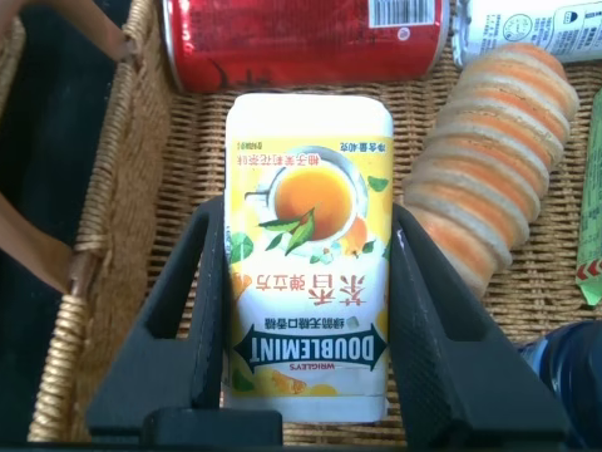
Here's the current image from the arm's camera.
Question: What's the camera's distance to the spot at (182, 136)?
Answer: Around 9.4 inches

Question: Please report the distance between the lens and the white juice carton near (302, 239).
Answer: Around 3.9 inches

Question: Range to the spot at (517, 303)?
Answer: Around 8.5 inches

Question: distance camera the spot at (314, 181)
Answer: Around 3.9 inches

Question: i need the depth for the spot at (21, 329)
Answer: Around 7.7 inches

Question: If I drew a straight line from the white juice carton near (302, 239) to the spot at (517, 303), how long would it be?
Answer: Around 6.5 inches

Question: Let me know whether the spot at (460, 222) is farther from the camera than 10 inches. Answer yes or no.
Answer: No

